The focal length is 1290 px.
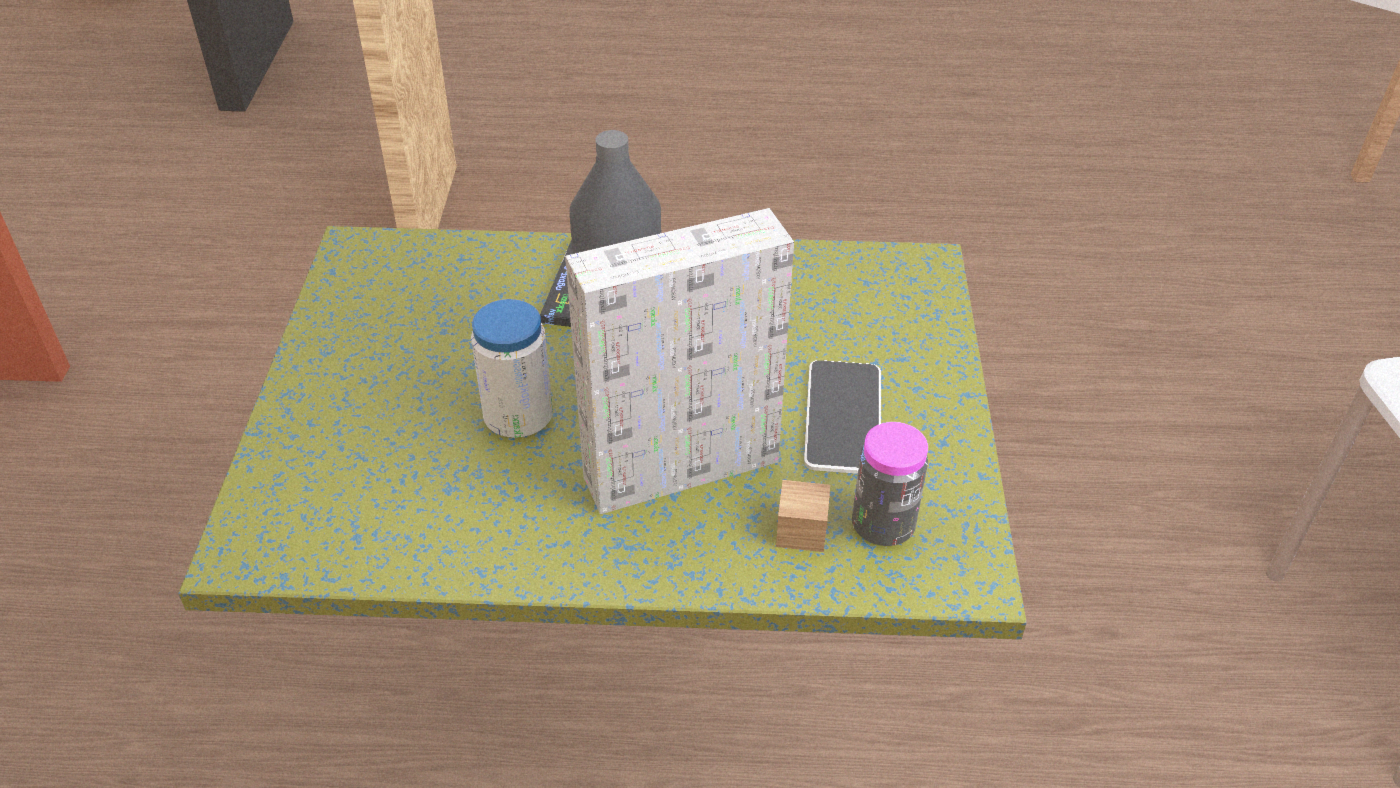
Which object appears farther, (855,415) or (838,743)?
(838,743)

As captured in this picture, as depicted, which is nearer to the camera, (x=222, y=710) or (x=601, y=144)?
(x=601, y=144)

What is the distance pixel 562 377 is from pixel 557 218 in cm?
147.7

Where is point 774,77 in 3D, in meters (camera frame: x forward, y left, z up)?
(3.266, -0.188, 0.799)

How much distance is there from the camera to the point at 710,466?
1285 mm

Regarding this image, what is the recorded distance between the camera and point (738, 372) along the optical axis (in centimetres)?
121.0

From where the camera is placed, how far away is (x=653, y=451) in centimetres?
123.8

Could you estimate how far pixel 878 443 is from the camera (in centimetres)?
118.3

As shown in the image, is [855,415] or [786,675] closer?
[855,415]

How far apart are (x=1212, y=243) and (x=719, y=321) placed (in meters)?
1.976

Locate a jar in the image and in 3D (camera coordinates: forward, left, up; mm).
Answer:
(512,368), at (1270, 184, 25)

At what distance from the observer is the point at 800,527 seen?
1.218 m

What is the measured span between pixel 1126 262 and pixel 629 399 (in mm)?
1855

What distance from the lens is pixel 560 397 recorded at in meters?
1.389

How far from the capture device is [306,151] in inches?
118.62

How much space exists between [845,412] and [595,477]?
0.288m

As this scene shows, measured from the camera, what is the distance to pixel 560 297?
1.489 metres

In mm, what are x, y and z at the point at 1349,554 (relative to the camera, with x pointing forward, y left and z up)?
(2173, -1091, -270)
